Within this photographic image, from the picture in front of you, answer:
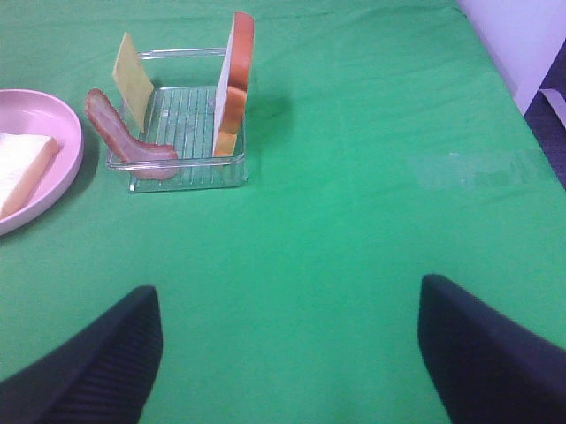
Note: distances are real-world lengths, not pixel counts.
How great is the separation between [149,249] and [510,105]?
1.461ft

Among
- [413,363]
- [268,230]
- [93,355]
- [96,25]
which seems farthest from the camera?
[96,25]

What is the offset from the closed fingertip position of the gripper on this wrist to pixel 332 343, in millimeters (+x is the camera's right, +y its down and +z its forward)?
(39, 86, 235)

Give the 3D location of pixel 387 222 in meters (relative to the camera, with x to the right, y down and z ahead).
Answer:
(0.102, 0.025, 0.429)

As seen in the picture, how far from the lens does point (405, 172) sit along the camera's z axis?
0.469m

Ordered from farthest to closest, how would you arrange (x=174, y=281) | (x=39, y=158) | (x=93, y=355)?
(x=39, y=158), (x=174, y=281), (x=93, y=355)

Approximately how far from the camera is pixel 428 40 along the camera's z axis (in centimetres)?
62.6

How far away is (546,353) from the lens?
7.9 centimetres

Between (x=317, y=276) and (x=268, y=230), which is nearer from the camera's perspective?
(x=317, y=276)

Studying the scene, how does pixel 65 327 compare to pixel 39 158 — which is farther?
pixel 39 158

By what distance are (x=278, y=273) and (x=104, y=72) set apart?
377 millimetres

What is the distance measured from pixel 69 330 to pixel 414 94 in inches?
17.79

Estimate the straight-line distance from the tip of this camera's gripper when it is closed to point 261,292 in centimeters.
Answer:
26.9

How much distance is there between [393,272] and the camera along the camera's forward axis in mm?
394

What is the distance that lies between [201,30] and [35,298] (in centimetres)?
43.2

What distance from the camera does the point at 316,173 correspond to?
47.0cm

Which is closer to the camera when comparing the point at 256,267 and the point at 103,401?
the point at 103,401

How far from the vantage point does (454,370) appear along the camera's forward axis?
0.331ft

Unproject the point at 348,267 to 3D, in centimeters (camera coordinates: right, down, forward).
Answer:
(5.8, 6.4, 39.8)

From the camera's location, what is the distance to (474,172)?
468 mm

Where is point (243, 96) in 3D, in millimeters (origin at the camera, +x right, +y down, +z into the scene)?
(-37, -93, 413)

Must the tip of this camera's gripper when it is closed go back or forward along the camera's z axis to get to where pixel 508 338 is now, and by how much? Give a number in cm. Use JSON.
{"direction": "back", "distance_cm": 3.6}

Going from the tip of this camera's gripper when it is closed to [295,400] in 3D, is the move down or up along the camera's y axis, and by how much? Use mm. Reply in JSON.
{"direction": "down", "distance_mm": 120}

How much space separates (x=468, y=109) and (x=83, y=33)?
538mm

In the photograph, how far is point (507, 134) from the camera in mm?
504

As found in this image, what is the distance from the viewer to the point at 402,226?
42.5 centimetres

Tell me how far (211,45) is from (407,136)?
0.307 metres
